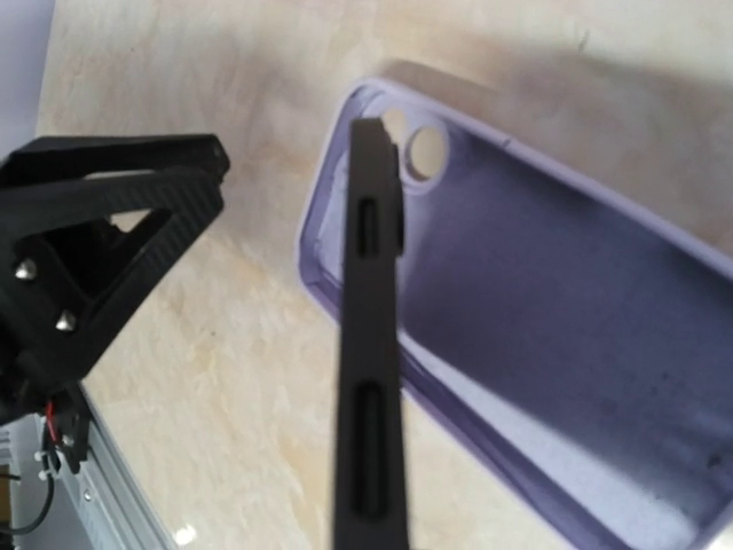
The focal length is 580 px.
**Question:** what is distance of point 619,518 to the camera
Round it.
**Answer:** 13 centimetres.

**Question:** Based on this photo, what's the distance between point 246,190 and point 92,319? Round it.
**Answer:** 9 centimetres.

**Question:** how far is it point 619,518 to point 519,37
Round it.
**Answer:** 12 centimetres.

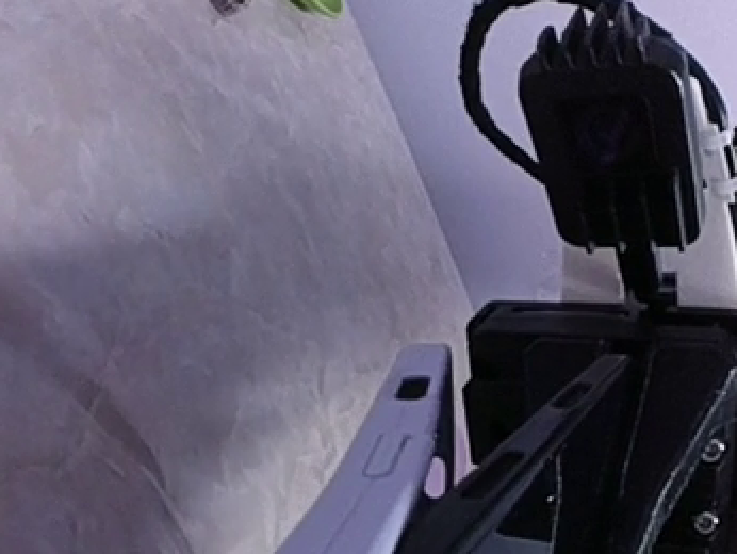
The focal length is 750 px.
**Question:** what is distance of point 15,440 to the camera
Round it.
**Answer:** 16 centimetres.

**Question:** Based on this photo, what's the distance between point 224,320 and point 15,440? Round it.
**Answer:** 11 centimetres.

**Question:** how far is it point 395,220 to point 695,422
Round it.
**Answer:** 39 centimetres.

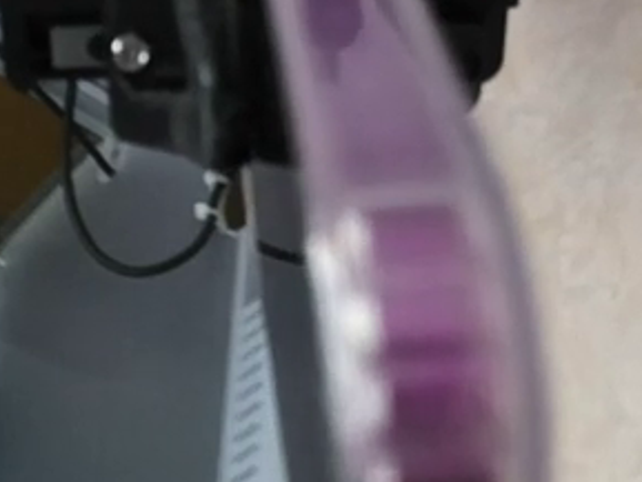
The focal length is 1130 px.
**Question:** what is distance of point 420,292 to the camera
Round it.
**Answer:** 5 centimetres.

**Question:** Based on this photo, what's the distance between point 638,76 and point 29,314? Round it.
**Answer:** 53 centimetres.

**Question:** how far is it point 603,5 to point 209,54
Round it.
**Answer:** 33 centimetres.

